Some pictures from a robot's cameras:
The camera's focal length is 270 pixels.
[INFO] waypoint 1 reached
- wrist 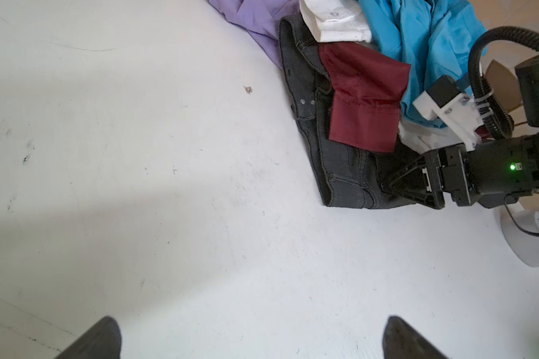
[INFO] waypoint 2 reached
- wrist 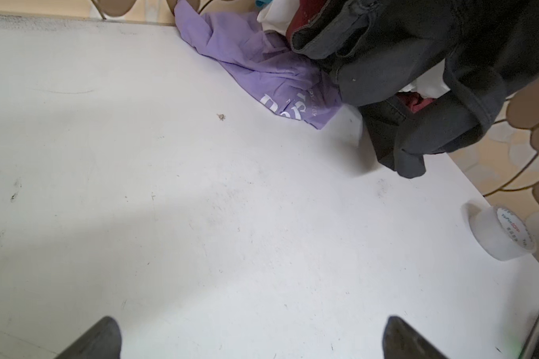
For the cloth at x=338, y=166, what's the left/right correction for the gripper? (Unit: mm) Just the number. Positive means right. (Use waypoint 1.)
+126

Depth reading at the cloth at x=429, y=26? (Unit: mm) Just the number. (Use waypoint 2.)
350

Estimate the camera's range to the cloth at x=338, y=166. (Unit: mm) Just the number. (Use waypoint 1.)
377

